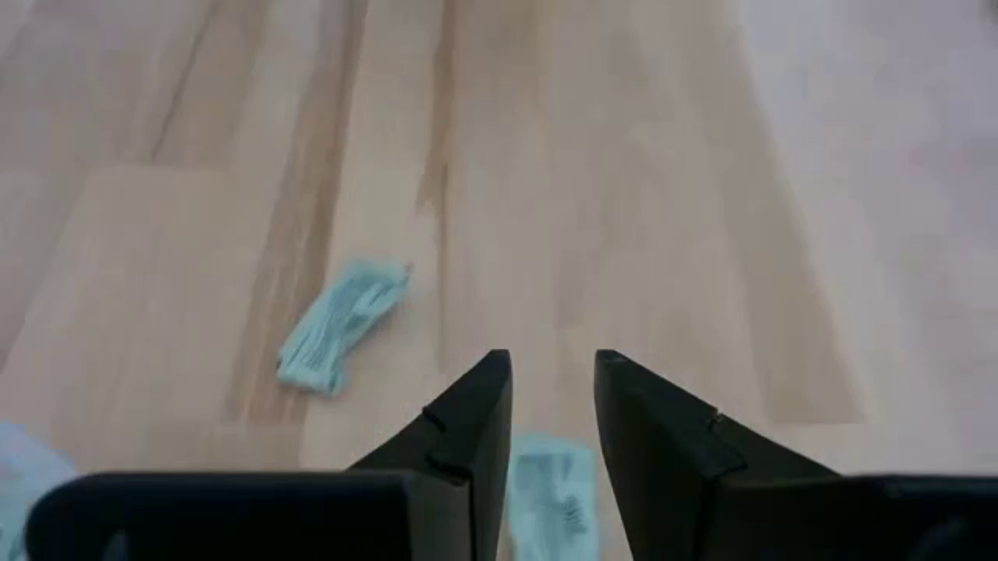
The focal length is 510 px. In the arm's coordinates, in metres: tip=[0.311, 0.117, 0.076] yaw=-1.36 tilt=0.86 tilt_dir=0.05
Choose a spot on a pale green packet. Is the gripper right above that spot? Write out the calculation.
Pale green packet: at (552, 468)
Spot straight below the gripper: (488, 445)
Error right in the image ≈ 0.022 m
Error up in the image ≈ -0.007 m
Image right, in the arm's axes = (cos(yaw), sin(yaw)) = (cos(-1.36), sin(-1.36)) = (0.209, -0.978)
Image up, in the arm's axes = (-sin(yaw), cos(yaw)) = (0.978, 0.209)
Move = error right × image right + error up × image up = 0.022 × (0.209, -0.978) + (-0.007) × (0.978, 0.209) = (-0.002, -0.023) m
Target = tip + move = (0.311, 0.117) + (-0.002, -0.023) = (0.309, 0.094) m
Distance to move = √((-0.002)² + (-0.023)²) = 0.023 m
Lined up (within 0.02 m)? 0.023 ≥ 0.02, so no
